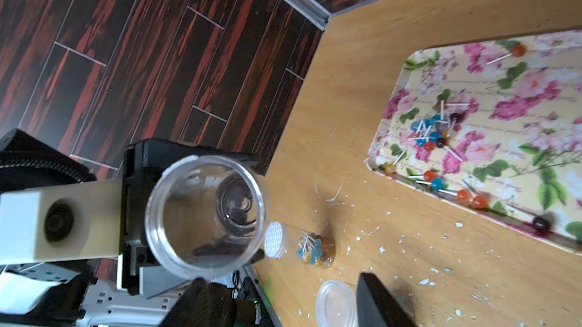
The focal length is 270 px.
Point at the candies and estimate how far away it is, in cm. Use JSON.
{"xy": [432, 132], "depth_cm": 40.0}
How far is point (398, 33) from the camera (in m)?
0.55
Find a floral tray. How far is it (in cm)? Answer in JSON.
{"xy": [553, 116], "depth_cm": 29.0}
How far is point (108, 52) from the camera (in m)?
0.67
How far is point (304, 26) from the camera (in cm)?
87.9
